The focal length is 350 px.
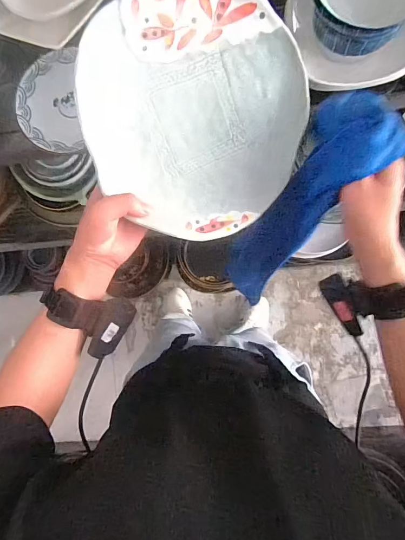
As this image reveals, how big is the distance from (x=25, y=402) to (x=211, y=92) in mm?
383

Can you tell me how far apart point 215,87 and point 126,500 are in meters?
0.374

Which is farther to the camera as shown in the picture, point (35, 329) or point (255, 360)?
point (255, 360)

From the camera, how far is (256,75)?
0.373m

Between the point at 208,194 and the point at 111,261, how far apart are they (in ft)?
0.430

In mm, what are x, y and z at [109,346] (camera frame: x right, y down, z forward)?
(-105, 85, 392)

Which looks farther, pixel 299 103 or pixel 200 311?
pixel 200 311

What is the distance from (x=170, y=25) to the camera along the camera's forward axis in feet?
1.083

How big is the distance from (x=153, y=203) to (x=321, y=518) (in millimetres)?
293

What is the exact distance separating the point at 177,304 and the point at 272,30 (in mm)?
1141

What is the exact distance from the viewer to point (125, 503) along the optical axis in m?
0.234

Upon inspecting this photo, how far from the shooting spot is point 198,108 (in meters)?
0.366

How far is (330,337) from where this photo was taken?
1436 millimetres

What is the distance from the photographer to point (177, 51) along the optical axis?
34.2 cm

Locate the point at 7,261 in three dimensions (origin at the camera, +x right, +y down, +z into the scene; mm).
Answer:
(-776, -37, 1357)

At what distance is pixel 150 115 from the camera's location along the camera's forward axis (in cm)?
35.0

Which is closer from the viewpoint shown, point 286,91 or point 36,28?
point 286,91

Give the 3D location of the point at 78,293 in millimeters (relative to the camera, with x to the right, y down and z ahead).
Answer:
(-135, 25, 376)

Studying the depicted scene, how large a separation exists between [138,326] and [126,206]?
1.224 metres

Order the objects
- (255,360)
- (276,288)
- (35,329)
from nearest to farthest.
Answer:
(35,329), (255,360), (276,288)

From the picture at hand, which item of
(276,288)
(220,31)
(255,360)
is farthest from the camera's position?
(276,288)

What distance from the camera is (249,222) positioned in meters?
0.400

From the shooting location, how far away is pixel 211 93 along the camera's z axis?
1.201 feet
